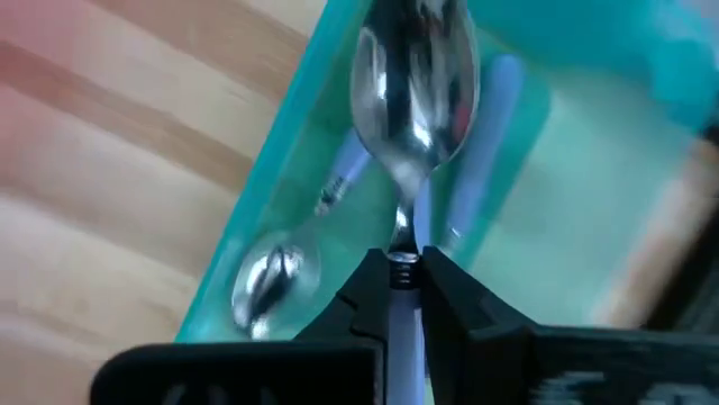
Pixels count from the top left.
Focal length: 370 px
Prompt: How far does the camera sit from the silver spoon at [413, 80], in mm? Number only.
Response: 96

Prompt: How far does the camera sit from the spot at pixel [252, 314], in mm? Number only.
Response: 177

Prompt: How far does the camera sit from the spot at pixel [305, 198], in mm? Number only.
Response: 179

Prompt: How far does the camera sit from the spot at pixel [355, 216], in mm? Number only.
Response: 185

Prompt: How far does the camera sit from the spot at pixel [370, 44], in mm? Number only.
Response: 97

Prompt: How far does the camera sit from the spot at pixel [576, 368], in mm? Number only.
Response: 35

